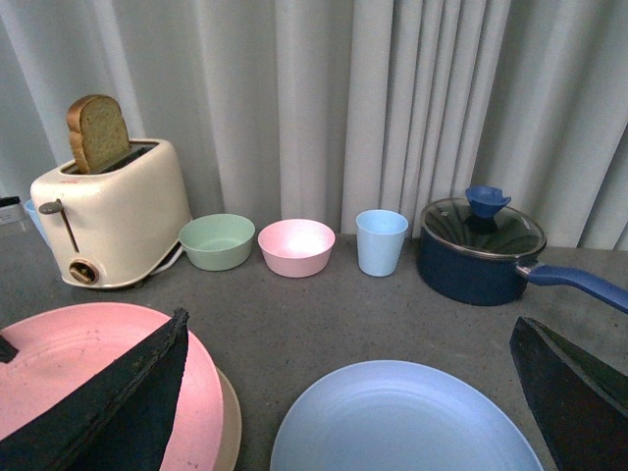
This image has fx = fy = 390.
Query: Estimate the straight-line distance from the gripper tips to the blue plate seen at column 402, row 423. (in millimetres)
Result: 319 millimetres
Query: Up or down in the image to point at the pink plate seen at column 69, row 363?
Result: Down
Query: What's the remaining forward stroke to the pink plate seen at column 69, row 363? (in millimetres)
Result: 189 millimetres
Query: How big is the sideways gap from the hand to the pink plate seen at column 69, row 363, and which way? (in millimetres)
Result: Left: 247 millimetres
